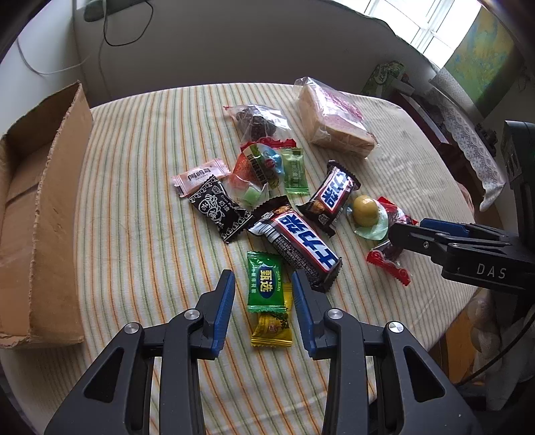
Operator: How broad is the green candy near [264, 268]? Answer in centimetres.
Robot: 2.1 centimetres wide.
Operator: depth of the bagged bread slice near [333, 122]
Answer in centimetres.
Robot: The bagged bread slice near [333, 122] sits about 18.3 centimetres away.
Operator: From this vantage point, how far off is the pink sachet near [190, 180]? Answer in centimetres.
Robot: 15.9 centimetres, roughly.
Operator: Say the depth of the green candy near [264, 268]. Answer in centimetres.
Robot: About 13.8 centimetres.
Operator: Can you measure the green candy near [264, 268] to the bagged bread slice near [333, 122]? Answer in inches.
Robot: Straight line: 6.2 inches.
